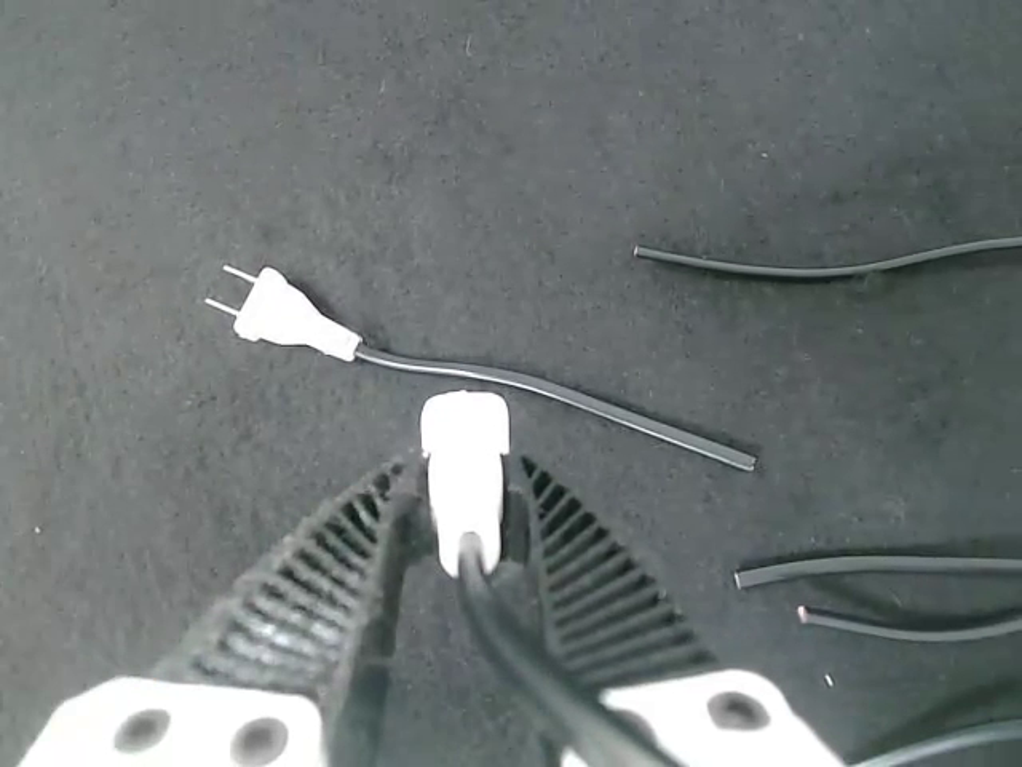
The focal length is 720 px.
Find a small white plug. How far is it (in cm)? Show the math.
Position in the image: (278, 315)
Endpoints: (267, 341), (303, 294)
Span in the image = sqrt((303 - 267)^2 + (341 - 294)^2) = 59 px
True span: about 2.0 cm
Depth = focal length * true span / span in the image = 720 * 2.0 / 59 = 24.4 cm
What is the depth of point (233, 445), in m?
0.244
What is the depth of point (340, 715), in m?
0.077
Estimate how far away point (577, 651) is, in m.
0.086
